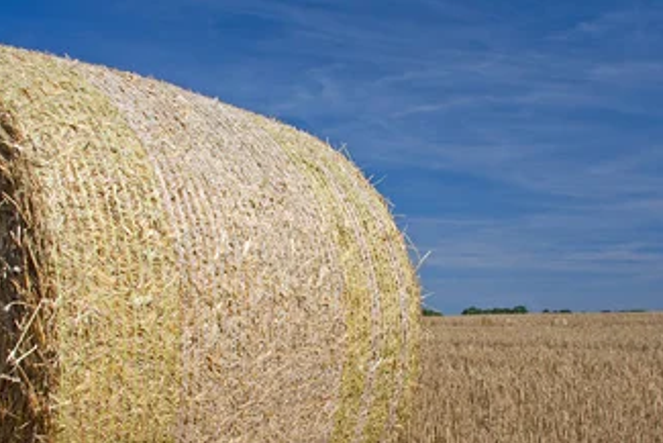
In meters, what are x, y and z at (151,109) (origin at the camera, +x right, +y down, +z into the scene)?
(-0.77, -0.48, 4.14)

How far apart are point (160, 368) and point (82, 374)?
33 cm

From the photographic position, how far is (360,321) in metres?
4.58

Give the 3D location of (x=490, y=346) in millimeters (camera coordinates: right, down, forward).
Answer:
(2615, 2059, 16094)

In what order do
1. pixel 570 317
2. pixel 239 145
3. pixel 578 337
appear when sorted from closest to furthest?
pixel 239 145 < pixel 578 337 < pixel 570 317

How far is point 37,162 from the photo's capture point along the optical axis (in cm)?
340

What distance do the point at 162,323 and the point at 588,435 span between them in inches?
183

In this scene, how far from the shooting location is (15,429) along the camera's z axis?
3303 millimetres

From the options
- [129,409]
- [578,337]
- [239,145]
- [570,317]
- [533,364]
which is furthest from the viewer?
[570,317]

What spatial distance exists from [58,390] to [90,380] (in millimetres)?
140

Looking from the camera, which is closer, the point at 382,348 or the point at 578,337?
the point at 382,348

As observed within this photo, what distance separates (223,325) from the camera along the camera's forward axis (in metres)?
3.81

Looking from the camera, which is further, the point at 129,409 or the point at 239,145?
the point at 239,145

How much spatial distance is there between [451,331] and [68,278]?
713 inches

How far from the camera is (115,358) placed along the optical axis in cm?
343

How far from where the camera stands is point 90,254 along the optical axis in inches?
134

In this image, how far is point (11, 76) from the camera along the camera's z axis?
3.67 metres

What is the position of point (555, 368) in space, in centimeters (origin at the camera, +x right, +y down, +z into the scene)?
(274, 180, 1197)

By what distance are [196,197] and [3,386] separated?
3.53 ft

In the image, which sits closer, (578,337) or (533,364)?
(533,364)

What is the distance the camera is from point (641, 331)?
1923 cm

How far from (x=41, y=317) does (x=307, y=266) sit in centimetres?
137

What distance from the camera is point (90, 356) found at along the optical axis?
3.36 m
